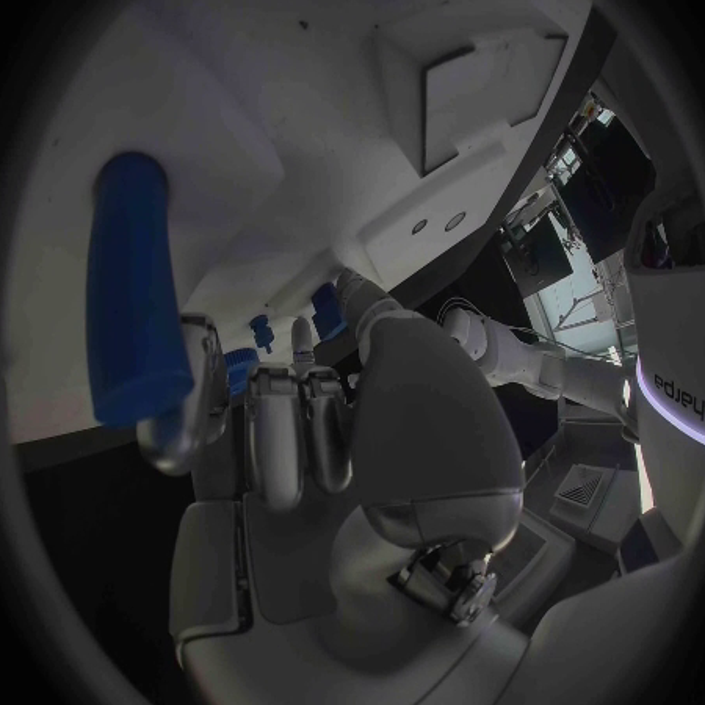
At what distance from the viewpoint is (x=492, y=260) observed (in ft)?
3.739

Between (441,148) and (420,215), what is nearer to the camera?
(441,148)

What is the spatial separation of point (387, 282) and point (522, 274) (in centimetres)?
155.1

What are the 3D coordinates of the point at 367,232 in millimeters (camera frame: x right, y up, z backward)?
(9, 58, -120)

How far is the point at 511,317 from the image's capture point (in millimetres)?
1045

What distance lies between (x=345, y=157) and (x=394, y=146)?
2.3 cm

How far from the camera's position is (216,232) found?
50 millimetres

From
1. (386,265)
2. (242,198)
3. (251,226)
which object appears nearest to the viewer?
(242,198)

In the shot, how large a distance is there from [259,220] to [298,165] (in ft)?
0.077

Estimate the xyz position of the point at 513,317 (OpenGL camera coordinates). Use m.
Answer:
(0.955, 0.160, -1.044)

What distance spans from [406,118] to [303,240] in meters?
0.066

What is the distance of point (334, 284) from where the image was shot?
0.143 m

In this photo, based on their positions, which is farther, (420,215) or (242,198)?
(420,215)

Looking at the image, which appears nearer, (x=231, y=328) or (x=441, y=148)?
(x=441, y=148)

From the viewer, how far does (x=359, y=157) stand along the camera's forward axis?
0.070 meters

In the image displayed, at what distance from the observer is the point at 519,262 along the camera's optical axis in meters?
1.174

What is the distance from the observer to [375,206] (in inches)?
4.08

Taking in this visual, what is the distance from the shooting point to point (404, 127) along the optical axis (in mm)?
54

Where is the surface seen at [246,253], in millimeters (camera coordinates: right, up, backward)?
(-47, 35, -83)

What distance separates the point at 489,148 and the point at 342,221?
10.7 cm

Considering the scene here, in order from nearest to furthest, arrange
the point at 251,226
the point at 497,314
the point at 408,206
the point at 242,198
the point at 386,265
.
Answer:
1. the point at 242,198
2. the point at 251,226
3. the point at 408,206
4. the point at 386,265
5. the point at 497,314

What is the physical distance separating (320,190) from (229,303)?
0.229ft

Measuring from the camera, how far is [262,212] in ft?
0.228
